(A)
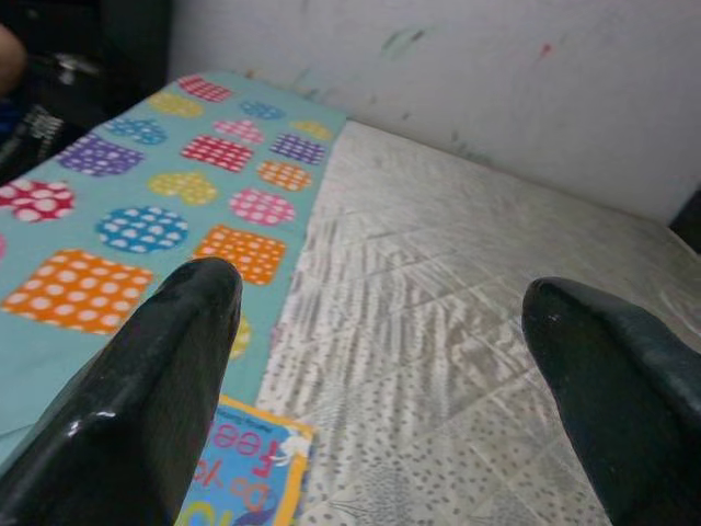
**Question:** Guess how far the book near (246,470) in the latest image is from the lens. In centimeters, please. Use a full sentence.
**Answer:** Along the camera's viewing axis, the book near (246,470) in the latest image is 44.5 cm out.

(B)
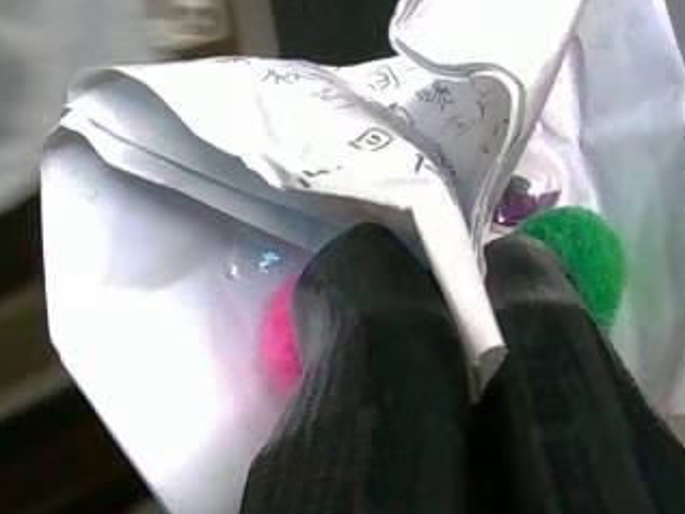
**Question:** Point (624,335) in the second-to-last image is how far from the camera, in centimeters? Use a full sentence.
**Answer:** The depth of point (624,335) in the second-to-last image is 7.0 cm.

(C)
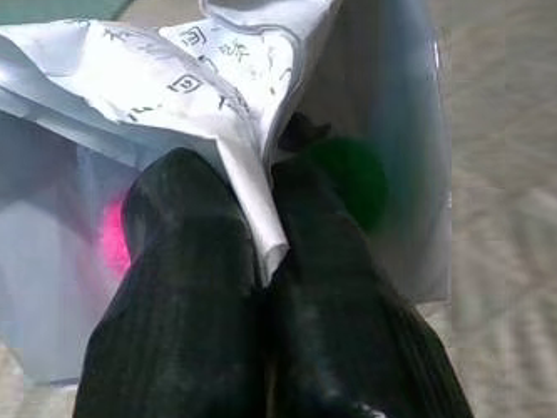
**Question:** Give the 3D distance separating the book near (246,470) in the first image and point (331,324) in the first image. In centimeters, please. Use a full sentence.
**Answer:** The distance of the book near (246,470) in the first image from point (331,324) in the first image is about 25.7 cm.

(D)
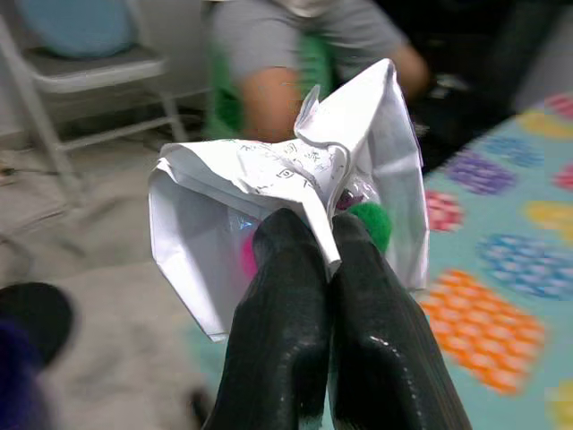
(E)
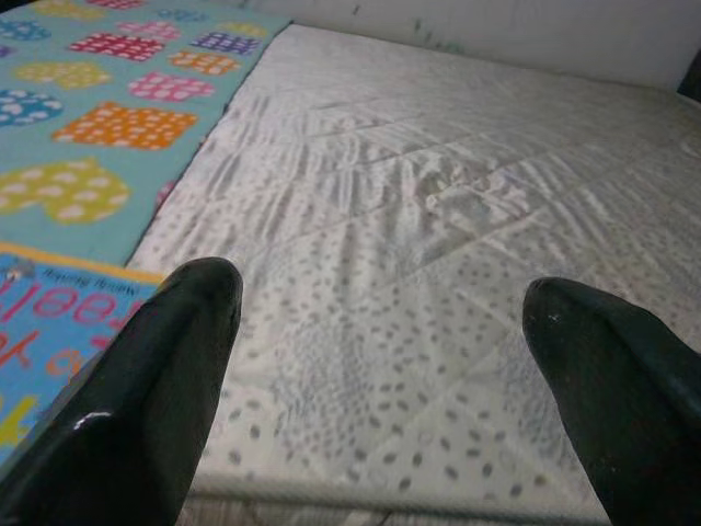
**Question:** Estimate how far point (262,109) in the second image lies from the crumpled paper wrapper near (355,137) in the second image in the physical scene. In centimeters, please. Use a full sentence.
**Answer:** Going straight from the crumpled paper wrapper near (355,137) in the second image to point (262,109) in the second image covers 1.2 cm.

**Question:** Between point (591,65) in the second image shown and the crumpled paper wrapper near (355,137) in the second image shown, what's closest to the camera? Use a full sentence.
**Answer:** Of the crumpled paper wrapper near (355,137) in the second image shown and point (591,65) in the second image shown, the one nearer the lens is the crumpled paper wrapper near (355,137) in the second image shown.

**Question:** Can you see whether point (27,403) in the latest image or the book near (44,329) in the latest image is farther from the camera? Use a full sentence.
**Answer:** Looking at point (27,403) in the latest image and the book near (44,329) in the latest image, the one further back is the book near (44,329) in the latest image.

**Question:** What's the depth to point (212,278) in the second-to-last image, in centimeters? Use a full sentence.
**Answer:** The scene depth at point (212,278) in the second-to-last image is 11.4 cm.

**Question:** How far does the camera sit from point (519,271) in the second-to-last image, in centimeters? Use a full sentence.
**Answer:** The range from the camera to point (519,271) in the second-to-last image is 49.5 cm.

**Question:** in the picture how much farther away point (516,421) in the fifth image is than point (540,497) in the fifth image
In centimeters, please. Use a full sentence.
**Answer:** Subtracting the depth of point (540,497) in the fifth image from that of point (516,421) in the fifth image gives 3.8 cm.

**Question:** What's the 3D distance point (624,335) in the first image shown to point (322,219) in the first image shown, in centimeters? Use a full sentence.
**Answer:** Going straight from point (624,335) in the first image shown to point (322,219) in the first image shown covers 84.0 cm.

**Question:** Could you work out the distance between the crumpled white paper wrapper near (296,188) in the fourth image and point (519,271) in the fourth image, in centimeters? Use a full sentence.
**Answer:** The straight-line distance between the crumpled white paper wrapper near (296,188) in the fourth image and point (519,271) in the fourth image is 52.2 cm.

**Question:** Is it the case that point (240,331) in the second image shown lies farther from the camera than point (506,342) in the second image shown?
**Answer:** Yes

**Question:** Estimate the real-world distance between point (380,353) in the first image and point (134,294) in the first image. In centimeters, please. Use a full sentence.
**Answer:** A string stretched from point (380,353) in the first image to point (134,294) in the first image would measure 34.6 cm.

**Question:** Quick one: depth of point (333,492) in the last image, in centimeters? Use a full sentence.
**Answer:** Measured from the camera, point (333,492) in the last image is 23.3 cm away.

